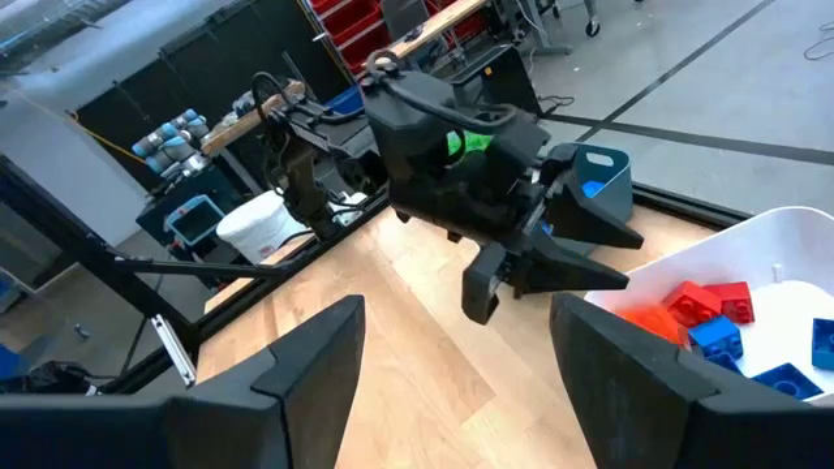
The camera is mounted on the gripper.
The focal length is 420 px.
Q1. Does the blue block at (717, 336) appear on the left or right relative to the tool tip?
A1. Right

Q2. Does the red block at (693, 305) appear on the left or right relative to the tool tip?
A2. Right

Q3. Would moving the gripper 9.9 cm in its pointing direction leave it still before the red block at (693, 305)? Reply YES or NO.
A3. YES

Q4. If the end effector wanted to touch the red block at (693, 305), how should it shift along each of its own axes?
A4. Right: 22 cm / down: 12 cm / forward: 22 cm

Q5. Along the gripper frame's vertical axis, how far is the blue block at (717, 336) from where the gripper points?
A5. Down: 14 cm

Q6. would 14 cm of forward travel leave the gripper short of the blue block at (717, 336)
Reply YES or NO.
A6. YES

